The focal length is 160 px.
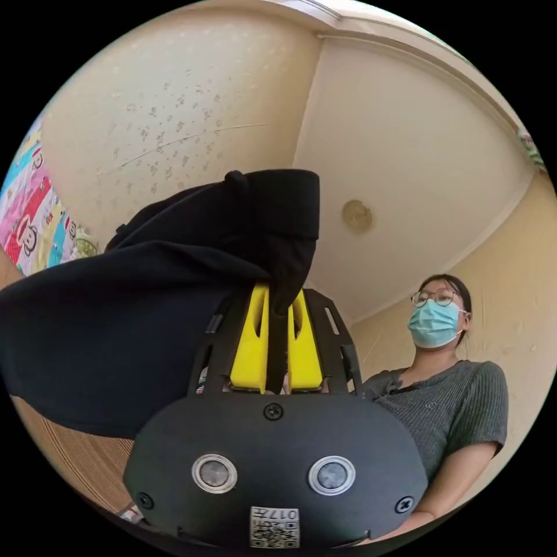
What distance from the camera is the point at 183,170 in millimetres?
1095

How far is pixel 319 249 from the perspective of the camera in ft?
8.828

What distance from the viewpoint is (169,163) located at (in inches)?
37.44

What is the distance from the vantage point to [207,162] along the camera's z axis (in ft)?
3.980

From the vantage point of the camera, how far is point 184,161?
103.4 cm
